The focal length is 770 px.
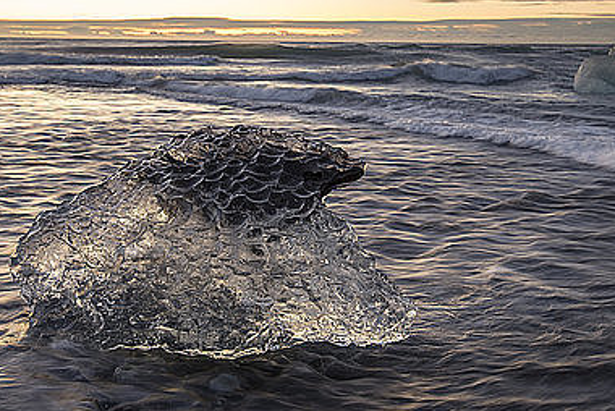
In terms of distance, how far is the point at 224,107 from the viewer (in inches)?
611

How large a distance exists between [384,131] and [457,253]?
7.03m

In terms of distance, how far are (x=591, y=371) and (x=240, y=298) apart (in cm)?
136

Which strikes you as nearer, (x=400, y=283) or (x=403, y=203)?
(x=400, y=283)

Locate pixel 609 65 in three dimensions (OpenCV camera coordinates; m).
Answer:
(8.44, -3.92, 21.53)

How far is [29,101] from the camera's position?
15398 mm

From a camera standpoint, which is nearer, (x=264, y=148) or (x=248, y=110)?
(x=264, y=148)

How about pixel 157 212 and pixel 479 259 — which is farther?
pixel 479 259

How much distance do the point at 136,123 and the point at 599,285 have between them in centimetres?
895

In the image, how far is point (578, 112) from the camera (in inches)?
576

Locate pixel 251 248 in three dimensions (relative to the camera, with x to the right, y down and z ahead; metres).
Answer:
(-0.23, 0.18, 3.20)

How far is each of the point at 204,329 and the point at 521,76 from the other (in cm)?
2795

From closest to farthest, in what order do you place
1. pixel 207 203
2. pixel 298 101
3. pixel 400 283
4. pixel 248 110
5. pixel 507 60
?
1. pixel 207 203
2. pixel 400 283
3. pixel 248 110
4. pixel 298 101
5. pixel 507 60

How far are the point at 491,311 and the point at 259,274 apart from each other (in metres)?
1.10

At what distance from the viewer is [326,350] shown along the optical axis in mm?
3099

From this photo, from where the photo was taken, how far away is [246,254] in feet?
10.5

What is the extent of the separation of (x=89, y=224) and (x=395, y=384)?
5.21ft

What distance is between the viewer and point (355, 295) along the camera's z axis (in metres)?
3.29

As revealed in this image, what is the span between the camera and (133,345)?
10.1 ft

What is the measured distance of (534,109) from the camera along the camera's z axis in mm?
15477

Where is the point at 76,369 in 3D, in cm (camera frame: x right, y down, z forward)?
(-85, 61, 284)

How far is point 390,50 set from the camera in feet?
160

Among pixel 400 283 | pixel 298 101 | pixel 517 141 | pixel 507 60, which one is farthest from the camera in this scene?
pixel 507 60
